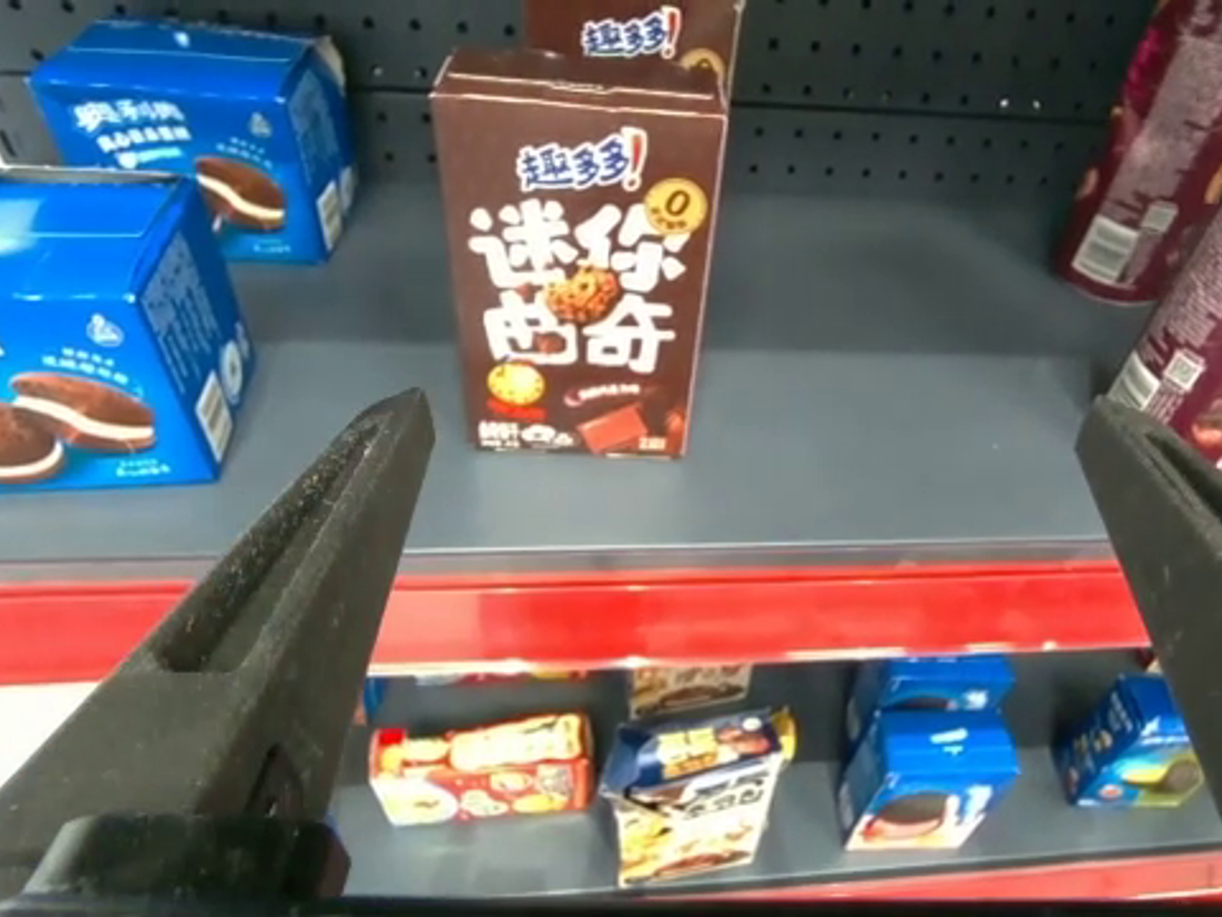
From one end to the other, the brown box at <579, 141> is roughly 15 centimetres.
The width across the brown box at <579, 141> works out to 9 centimetres.
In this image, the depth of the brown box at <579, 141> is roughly 26 centimetres.
